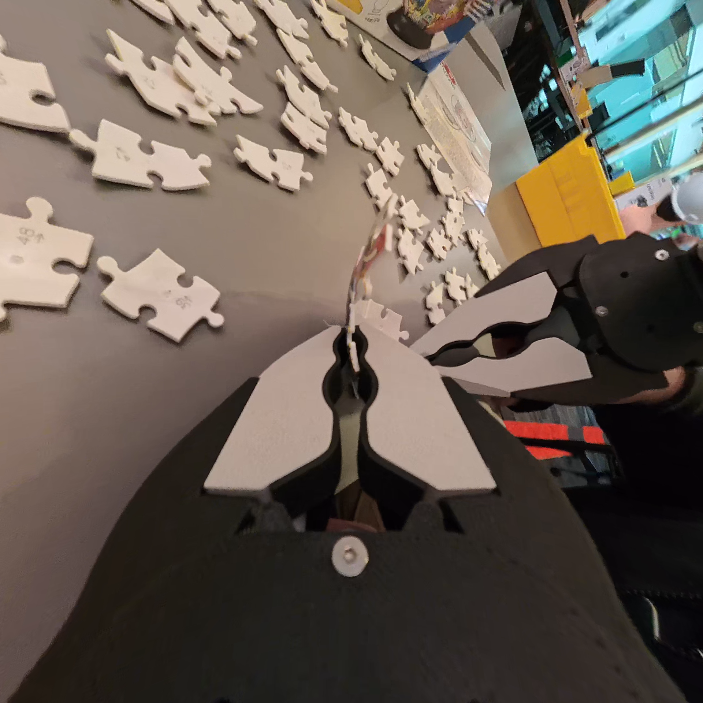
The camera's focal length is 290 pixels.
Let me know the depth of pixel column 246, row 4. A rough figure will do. around 0.18 metres
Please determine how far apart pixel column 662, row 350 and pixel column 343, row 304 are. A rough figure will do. around 0.16 metres
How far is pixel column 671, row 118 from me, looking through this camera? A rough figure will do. around 4.47 metres
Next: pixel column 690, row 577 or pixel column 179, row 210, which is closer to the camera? pixel column 179, row 210
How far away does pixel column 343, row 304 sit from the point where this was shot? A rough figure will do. around 0.17 metres
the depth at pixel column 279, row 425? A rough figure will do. around 0.08 metres
